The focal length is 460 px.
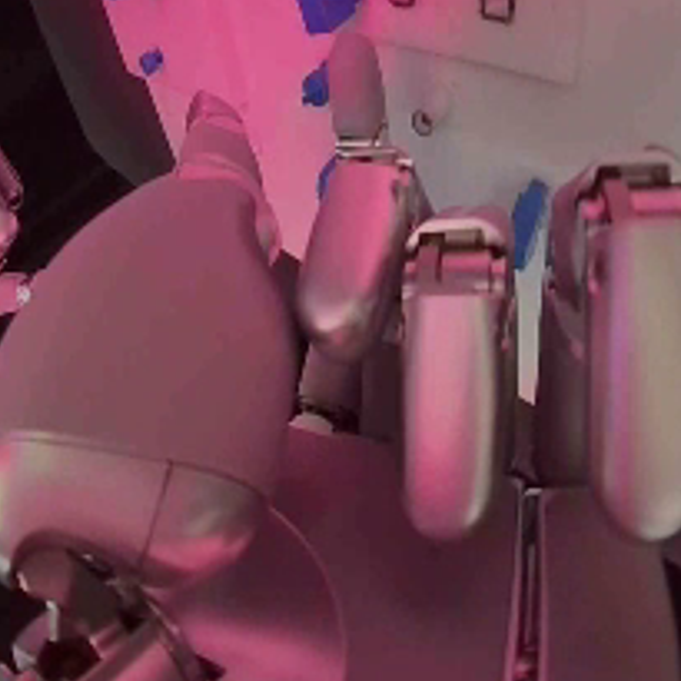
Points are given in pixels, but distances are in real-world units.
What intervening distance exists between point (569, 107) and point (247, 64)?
0.172 meters

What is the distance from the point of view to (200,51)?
0.735ft

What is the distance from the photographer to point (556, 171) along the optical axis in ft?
0.497

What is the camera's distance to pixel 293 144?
0.242m

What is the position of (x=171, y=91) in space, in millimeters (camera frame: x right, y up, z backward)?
(-116, 133, -271)

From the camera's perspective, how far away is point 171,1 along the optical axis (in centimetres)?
21.3

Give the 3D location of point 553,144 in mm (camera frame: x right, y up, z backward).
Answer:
(78, 51, -146)

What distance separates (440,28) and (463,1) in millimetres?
14

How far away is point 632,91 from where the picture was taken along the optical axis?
0.381 ft

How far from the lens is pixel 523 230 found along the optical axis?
148 mm

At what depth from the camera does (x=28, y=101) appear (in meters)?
0.787

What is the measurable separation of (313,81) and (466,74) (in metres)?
0.070

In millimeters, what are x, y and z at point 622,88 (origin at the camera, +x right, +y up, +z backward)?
(91, 56, -117)

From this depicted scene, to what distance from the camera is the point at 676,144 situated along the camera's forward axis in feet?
0.389

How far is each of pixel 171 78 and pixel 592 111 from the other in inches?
9.91

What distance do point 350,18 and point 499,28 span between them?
2.49 inches

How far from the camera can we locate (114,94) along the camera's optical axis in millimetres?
394
